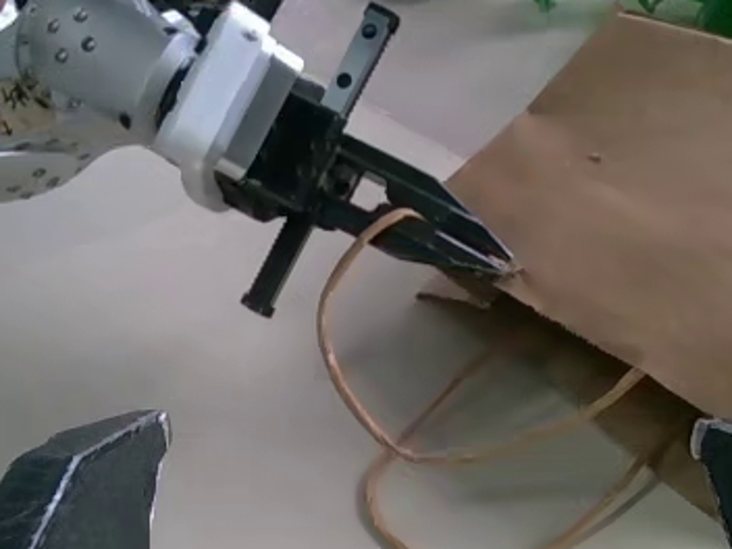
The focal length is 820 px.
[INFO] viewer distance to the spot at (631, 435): 0.292 m
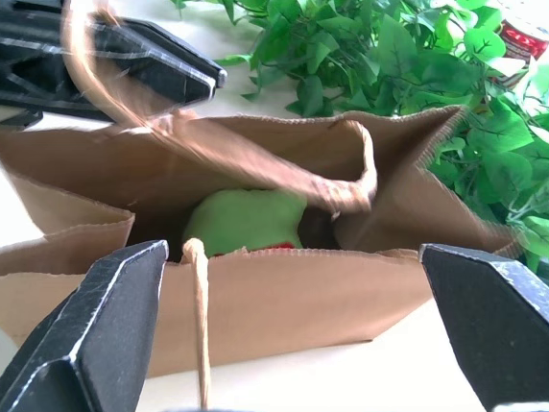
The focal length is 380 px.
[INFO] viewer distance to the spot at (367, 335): 0.251 m
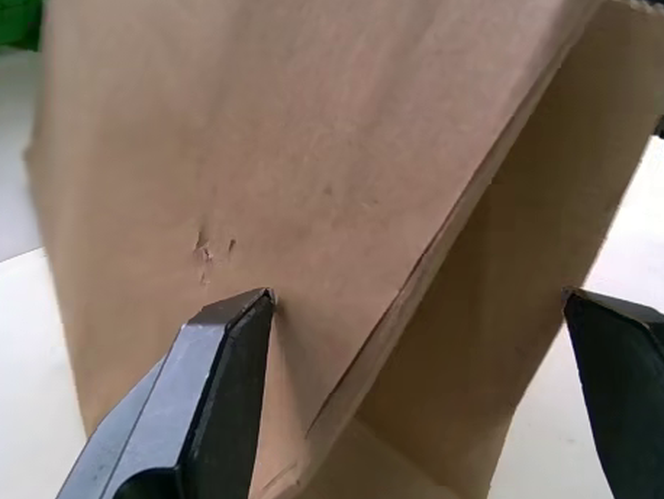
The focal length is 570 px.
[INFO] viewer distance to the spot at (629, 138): 0.083 m
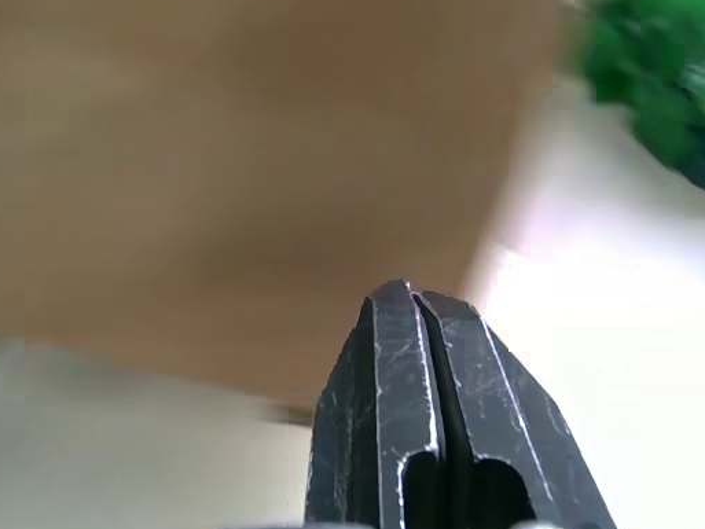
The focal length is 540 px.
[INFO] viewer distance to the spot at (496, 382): 0.068 m
